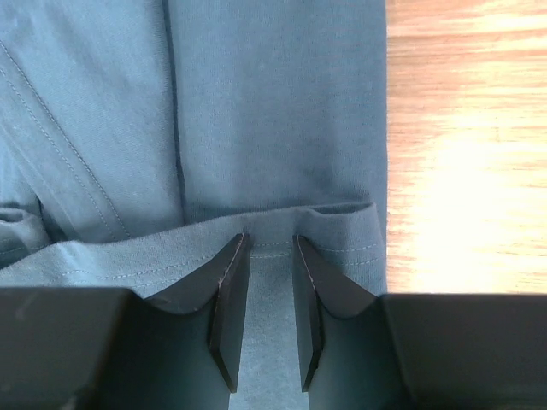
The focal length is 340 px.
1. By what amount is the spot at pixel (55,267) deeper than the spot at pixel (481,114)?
The range offset of the spot at pixel (55,267) beyond the spot at pixel (481,114) is 2.8 centimetres.
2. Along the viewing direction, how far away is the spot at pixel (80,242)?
Along the camera's viewing axis, the spot at pixel (80,242) is 14.9 centimetres out.
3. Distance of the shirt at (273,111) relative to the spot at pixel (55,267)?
Between the spot at pixel (55,267) and the shirt at (273,111), the distance is 12.3 centimetres.
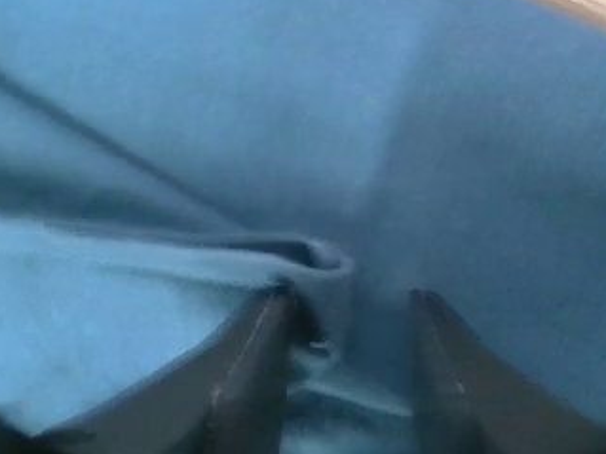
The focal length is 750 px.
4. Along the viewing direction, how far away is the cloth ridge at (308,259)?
Along the camera's viewing axis, the cloth ridge at (308,259) is 15.4 centimetres out.
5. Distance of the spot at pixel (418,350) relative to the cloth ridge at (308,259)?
Between the cloth ridge at (308,259) and the spot at pixel (418,350), the distance is 4.0 centimetres.
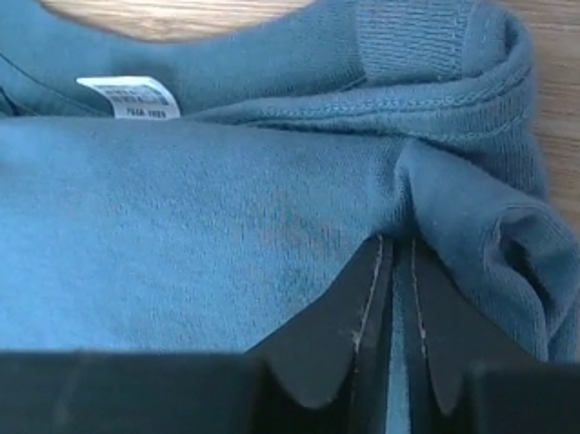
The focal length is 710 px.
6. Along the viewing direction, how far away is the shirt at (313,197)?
Along the camera's viewing axis, the shirt at (313,197) is 14.4 centimetres out.
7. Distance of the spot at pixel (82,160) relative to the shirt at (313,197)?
Between the shirt at (313,197) and the spot at pixel (82,160), the distance is 6.5 centimetres.
